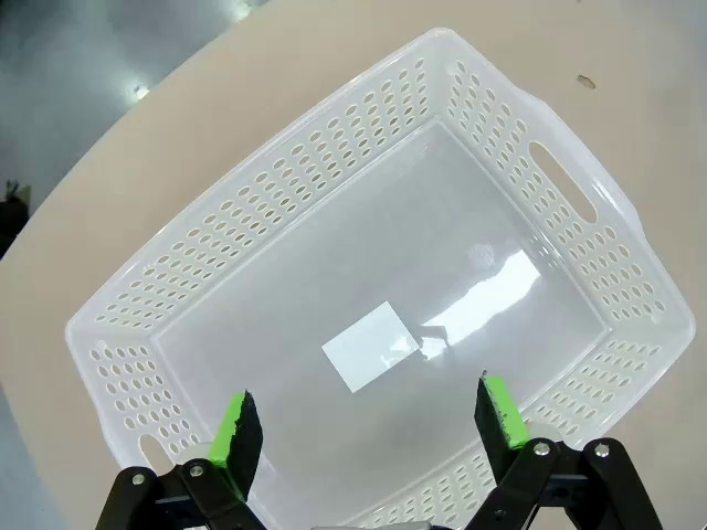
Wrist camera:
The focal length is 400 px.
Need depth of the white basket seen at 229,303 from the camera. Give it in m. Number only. 0.261
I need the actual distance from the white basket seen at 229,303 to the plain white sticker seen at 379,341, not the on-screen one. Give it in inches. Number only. 4.1
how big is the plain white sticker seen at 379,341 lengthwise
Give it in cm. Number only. 5.0
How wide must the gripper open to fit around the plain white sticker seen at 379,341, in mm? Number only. 35
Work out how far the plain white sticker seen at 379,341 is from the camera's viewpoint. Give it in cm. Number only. 24.2
